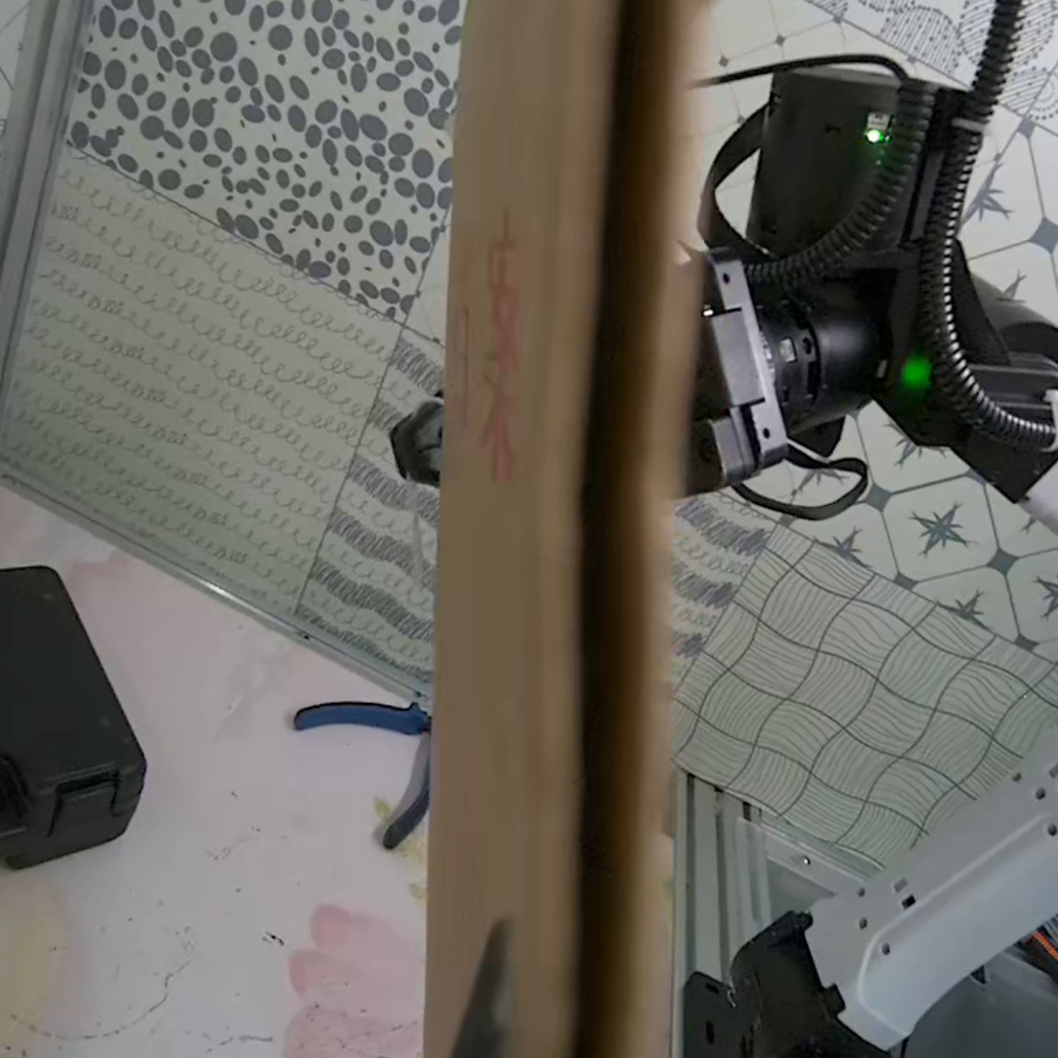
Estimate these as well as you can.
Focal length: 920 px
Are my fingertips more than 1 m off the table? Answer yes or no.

No.

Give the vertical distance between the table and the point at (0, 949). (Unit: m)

0.000 m.

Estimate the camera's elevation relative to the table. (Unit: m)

0.519 m.

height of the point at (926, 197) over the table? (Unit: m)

0.519 m.

